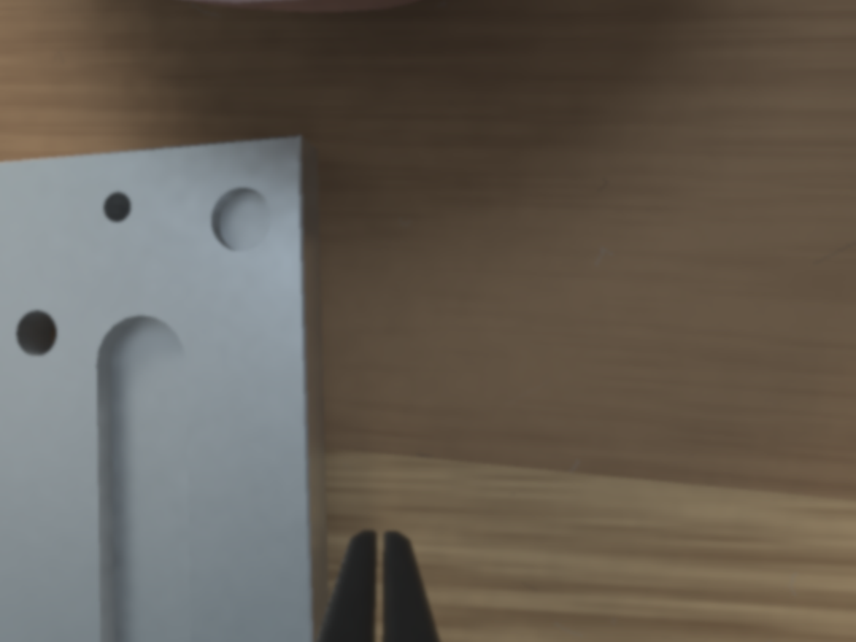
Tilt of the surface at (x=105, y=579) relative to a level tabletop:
86 degrees
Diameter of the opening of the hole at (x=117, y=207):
0.006 m
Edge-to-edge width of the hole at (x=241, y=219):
0.013 m
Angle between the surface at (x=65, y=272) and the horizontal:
0 degrees
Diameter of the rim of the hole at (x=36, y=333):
0.010 m
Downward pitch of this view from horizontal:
82 degrees
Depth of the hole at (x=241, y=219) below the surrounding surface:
0.005 m
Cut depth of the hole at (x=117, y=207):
0.009 m
